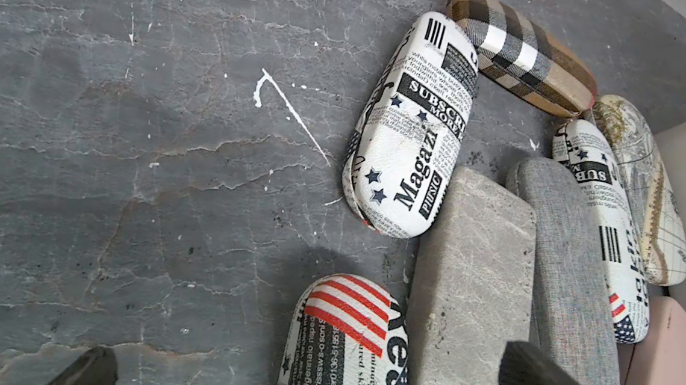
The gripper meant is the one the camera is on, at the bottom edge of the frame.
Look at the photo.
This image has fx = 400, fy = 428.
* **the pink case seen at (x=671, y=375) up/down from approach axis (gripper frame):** 170 mm down
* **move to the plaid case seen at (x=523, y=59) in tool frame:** 167 mm to the right, 3 mm up and 250 mm forward
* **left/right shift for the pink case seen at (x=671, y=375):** 250 mm to the right
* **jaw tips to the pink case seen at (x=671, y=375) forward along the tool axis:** 120 mm
